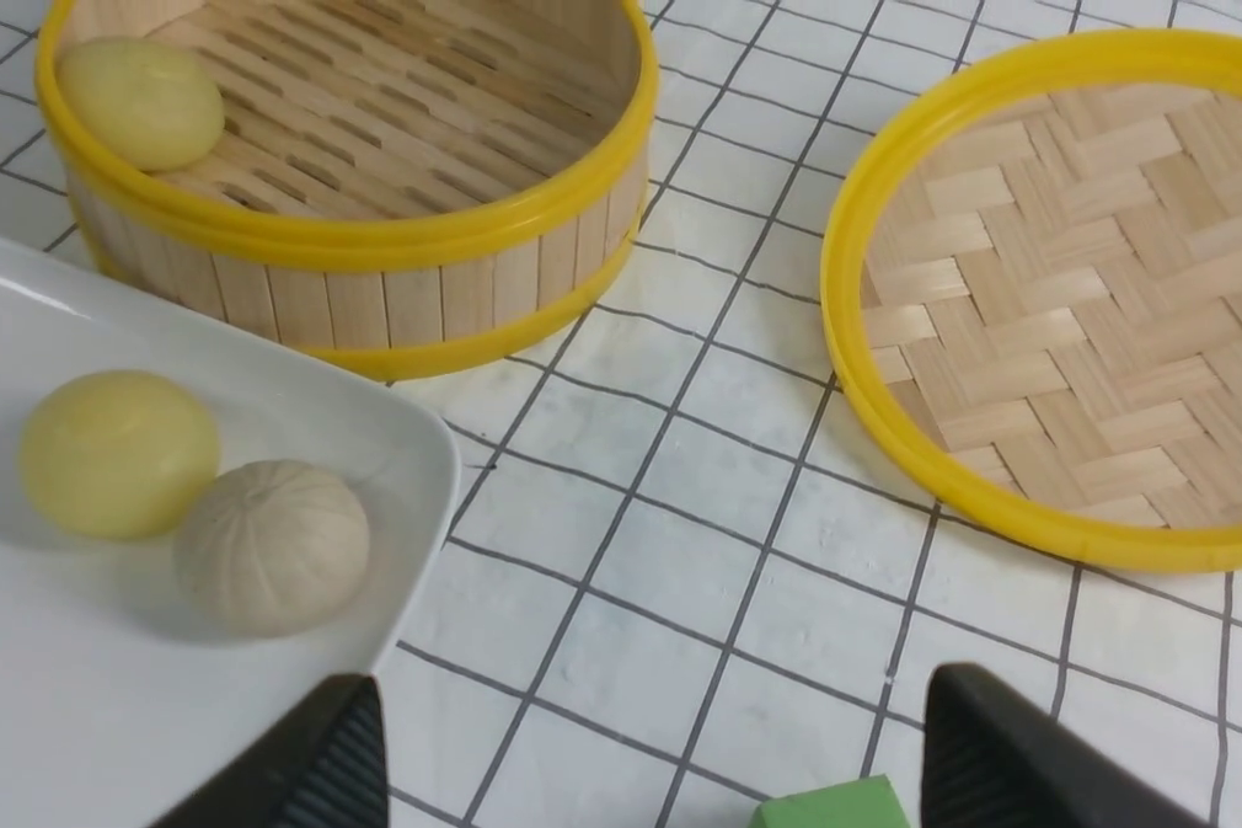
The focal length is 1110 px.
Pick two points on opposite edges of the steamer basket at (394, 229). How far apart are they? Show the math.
Actual span ≈ 20.0 cm
Opposite edges: (69, 190), (644, 190)
Apparent span = 644 - 69 = 575 px
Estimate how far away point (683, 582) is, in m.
0.352
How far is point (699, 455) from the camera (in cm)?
38.5
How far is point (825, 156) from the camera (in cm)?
49.9
